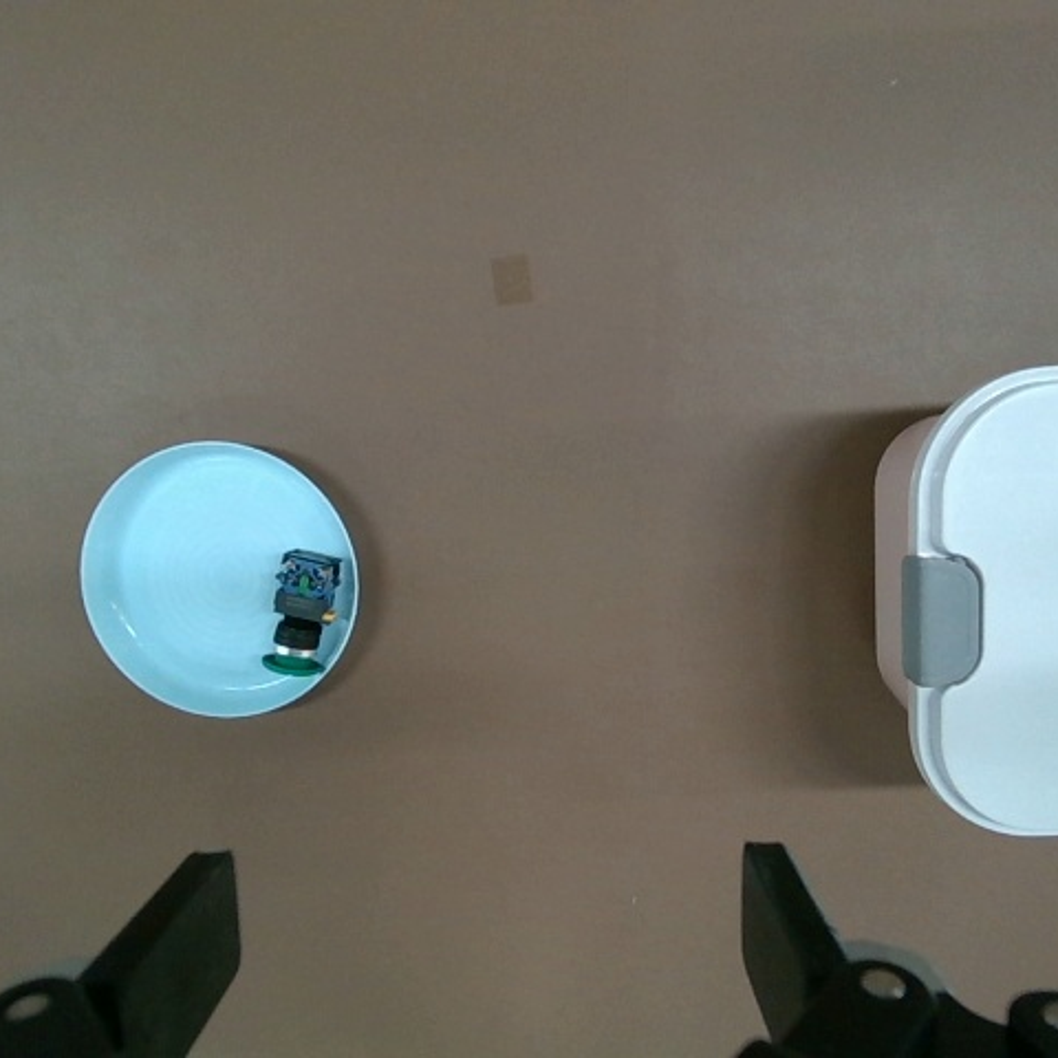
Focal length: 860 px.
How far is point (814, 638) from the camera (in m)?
0.576
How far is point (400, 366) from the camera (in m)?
0.558
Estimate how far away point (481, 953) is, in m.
0.615
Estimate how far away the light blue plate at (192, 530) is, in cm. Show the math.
True size: about 18.5 cm
Edges: (82, 579), (355, 579)
Apparent size = 355 - 82 = 273 px
Depth = focal length * true size / apparent size = 860 * 18.5 / 273 = 58.3 cm
